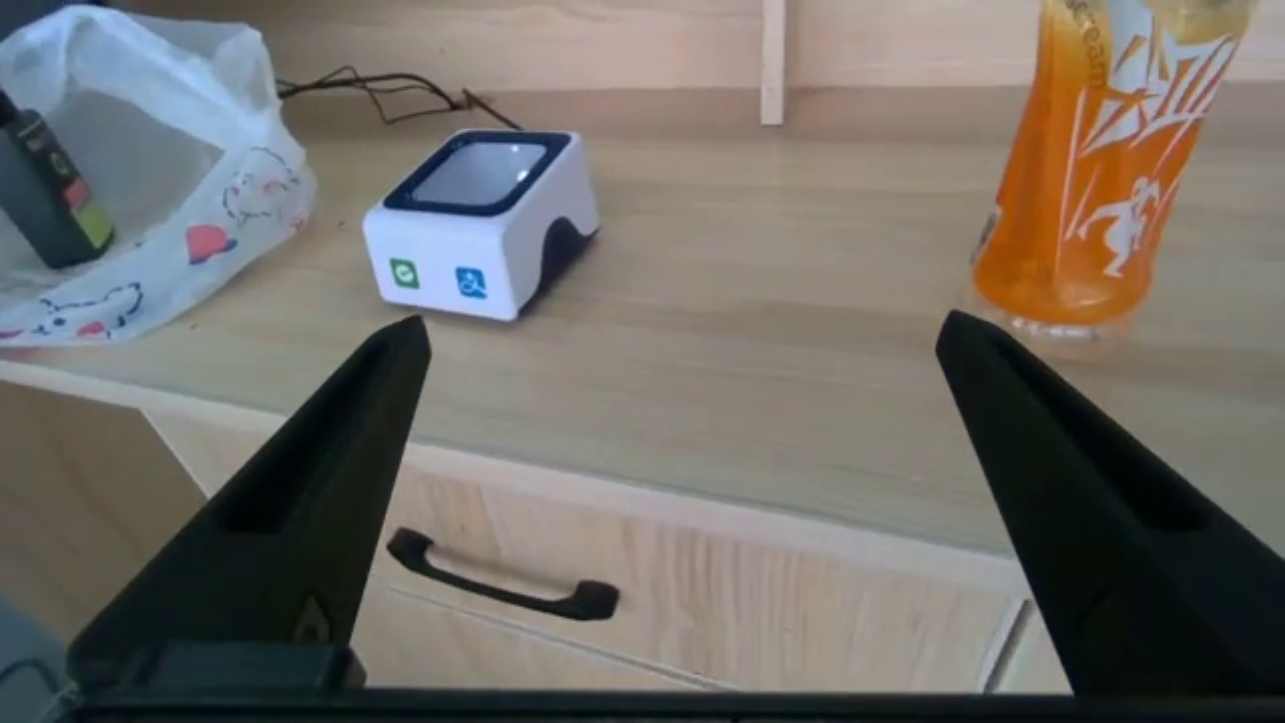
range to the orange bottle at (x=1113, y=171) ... 23.9 centimeters
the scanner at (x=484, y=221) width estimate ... 13.6 centimeters
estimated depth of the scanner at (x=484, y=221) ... 33.5 centimeters
